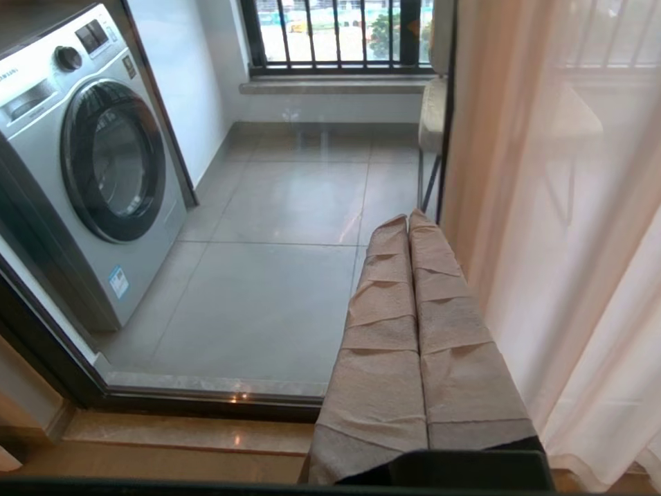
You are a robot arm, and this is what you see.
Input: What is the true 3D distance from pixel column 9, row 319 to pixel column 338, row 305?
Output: 782 millimeters or so.
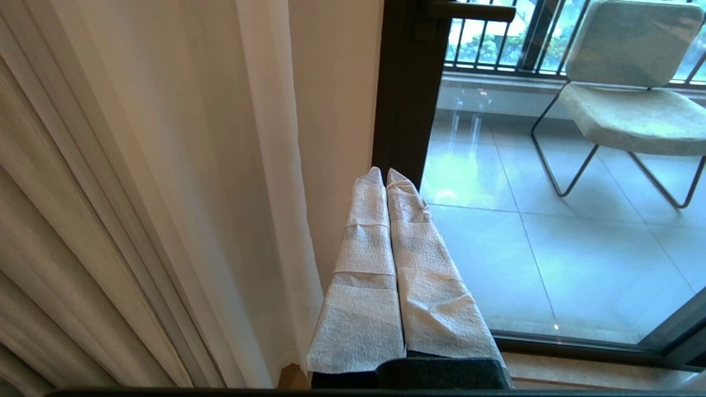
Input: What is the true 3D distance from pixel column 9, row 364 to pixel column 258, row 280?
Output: 486 millimeters or so.
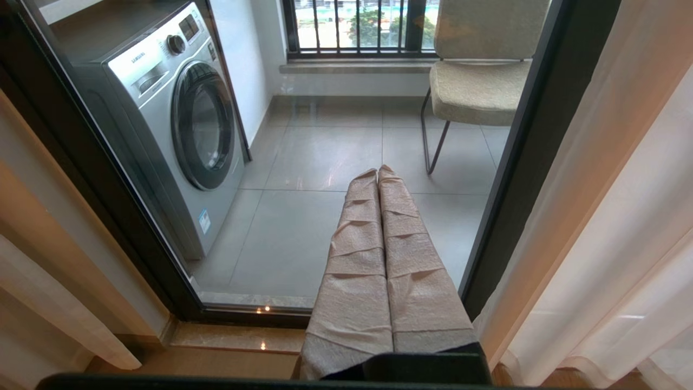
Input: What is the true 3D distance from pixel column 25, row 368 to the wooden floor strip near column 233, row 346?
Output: 509 millimeters or so.
